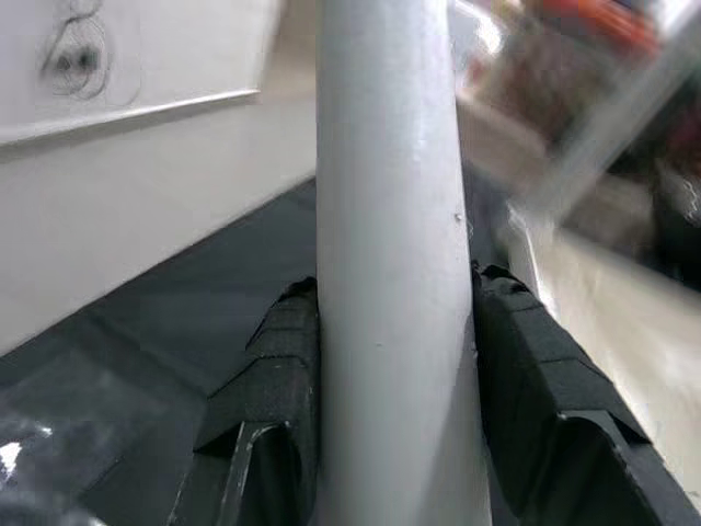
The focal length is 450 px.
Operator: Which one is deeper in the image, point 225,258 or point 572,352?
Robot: Point 225,258 lies farther out.
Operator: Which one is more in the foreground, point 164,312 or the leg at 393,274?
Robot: The leg at 393,274, it seems.
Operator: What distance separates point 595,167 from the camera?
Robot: Roughly 42.1 cm.
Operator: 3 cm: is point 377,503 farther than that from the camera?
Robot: yes
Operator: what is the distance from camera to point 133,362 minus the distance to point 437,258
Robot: 15.8 cm behind.
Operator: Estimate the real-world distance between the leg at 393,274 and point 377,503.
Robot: Around 3.8 cm.
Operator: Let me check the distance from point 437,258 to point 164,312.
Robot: Straight line: 23.5 cm.
